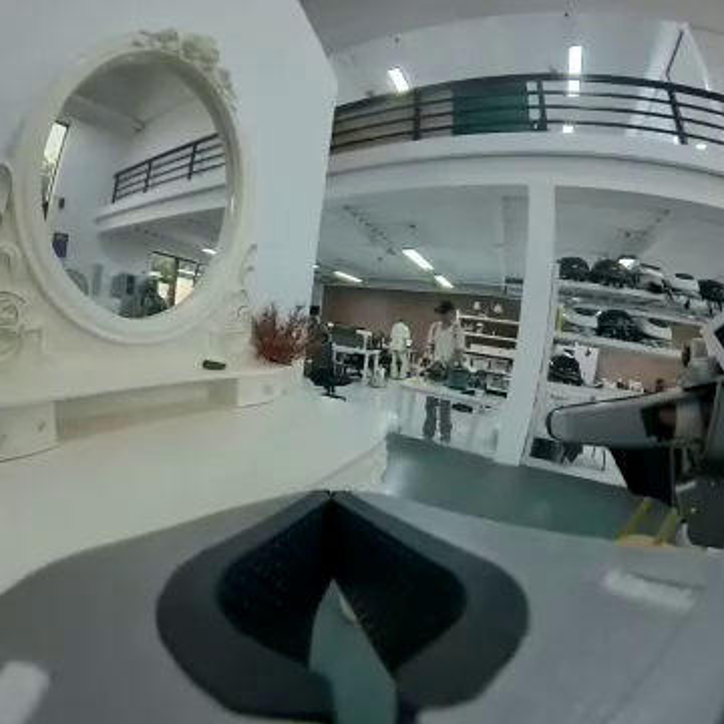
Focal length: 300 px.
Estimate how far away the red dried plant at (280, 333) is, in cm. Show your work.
Actual span: about 16.2 cm
Edge pixels: (252, 333), (308, 333)
Span in the image = 308 - 252 = 56 px
Distance = focal length * actual span / span in the image = 300 * 16.2 / 56 = 86.8 cm
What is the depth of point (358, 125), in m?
3.11
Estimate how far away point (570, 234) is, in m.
2.81
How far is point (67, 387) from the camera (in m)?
0.37
